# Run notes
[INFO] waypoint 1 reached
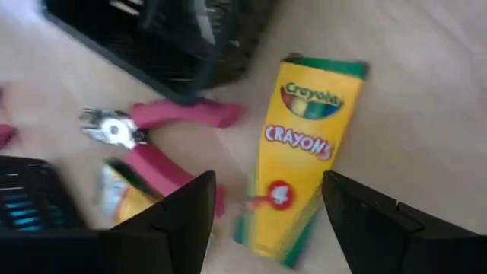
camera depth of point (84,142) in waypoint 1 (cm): 20.9
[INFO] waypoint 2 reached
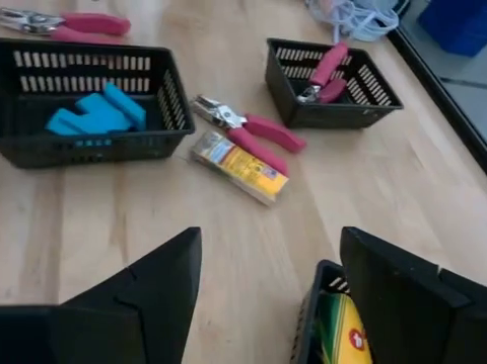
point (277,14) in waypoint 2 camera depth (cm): 55.1
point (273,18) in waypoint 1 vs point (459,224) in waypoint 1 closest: point (459,224) in waypoint 1
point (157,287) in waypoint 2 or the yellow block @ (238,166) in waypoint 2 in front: point (157,287) in waypoint 2
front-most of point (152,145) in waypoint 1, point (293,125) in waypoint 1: point (293,125) in waypoint 1
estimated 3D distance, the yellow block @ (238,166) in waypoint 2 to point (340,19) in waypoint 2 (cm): 38.0
